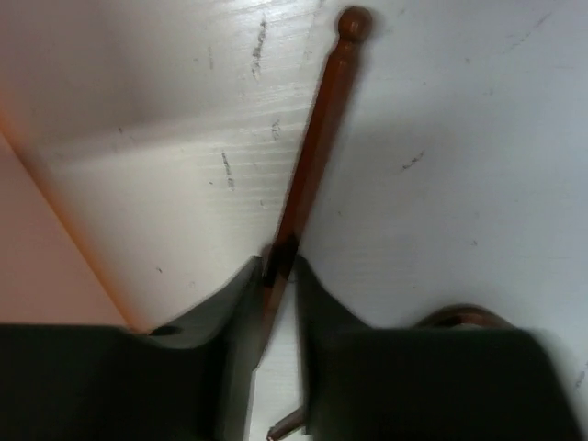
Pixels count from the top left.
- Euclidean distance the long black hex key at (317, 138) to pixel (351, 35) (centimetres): 3.1
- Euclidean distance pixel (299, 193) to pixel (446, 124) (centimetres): 5.2
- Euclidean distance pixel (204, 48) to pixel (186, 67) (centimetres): 0.9
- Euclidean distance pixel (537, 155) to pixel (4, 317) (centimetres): 18.1
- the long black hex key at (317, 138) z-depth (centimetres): 11.5
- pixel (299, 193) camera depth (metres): 0.127
